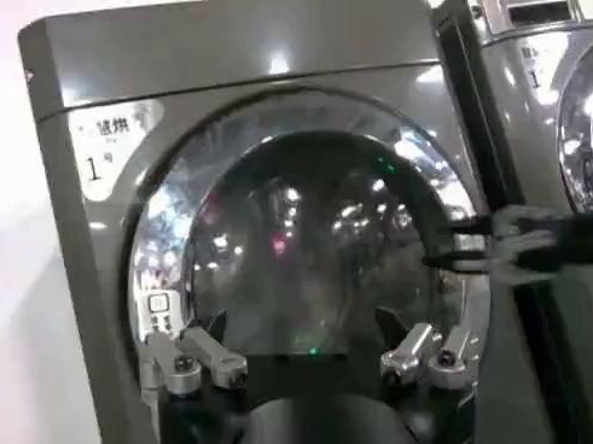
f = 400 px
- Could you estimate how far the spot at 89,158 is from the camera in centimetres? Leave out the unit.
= 50.8
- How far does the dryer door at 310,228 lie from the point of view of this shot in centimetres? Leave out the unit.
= 60.8
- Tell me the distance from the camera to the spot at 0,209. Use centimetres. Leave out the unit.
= 109.7
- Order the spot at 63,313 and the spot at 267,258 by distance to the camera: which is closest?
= spot at 267,258
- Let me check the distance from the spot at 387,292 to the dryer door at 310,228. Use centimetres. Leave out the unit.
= 15.4
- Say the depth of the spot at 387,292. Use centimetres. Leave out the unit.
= 61.9
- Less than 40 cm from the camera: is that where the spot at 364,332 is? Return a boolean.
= False
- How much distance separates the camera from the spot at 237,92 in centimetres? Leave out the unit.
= 57.4
